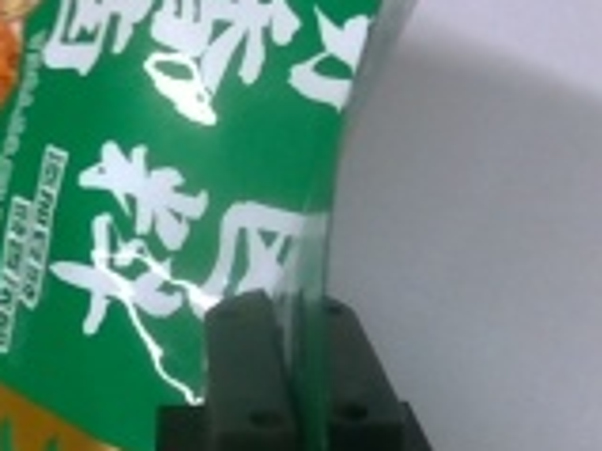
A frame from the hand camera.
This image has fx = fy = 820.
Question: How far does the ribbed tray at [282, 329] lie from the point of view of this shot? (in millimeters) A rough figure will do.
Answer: not visible

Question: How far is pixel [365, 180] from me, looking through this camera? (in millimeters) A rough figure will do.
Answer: 161

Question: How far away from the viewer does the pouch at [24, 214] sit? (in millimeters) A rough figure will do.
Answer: 152

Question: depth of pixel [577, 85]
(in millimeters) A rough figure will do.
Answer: 158

